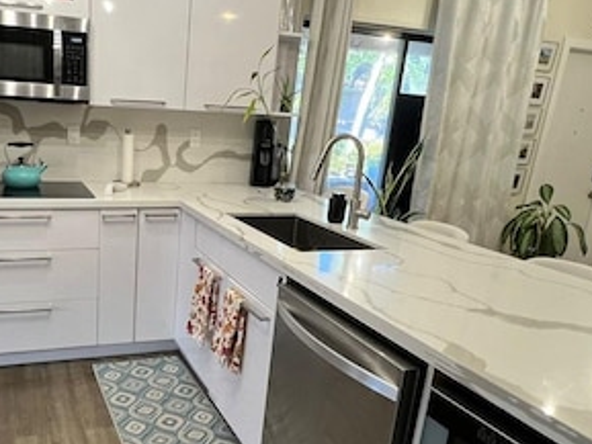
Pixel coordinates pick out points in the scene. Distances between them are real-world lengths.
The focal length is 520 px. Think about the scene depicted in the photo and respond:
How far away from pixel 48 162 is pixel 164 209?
0.80m

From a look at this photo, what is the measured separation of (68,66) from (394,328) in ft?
6.43

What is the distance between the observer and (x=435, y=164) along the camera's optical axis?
3902mm

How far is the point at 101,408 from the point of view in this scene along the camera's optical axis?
2179mm

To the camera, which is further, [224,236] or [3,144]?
[3,144]

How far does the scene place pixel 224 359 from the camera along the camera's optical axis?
198 centimetres

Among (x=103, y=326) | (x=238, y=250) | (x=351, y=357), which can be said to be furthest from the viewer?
(x=103, y=326)

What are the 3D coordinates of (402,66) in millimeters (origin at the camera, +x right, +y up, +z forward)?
(657, 1054, 3908)

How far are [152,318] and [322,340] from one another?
1.47 meters

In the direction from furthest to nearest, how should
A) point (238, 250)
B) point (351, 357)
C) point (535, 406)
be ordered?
point (238, 250), point (351, 357), point (535, 406)

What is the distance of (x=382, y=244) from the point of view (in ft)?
6.62

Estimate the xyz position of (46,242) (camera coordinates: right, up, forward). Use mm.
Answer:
(-1203, -96, 2285)

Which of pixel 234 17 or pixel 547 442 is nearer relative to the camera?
pixel 547 442

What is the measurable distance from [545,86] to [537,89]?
66 millimetres

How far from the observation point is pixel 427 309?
135 centimetres

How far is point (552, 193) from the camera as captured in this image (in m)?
4.78

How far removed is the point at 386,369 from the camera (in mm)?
1244

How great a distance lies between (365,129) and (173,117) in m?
1.47

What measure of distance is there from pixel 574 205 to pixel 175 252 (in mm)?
3808

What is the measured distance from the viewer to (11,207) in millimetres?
2166

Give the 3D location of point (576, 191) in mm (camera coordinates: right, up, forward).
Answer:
(2239, 230, 5065)

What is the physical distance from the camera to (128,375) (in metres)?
2.48

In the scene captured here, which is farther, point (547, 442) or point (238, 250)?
point (238, 250)
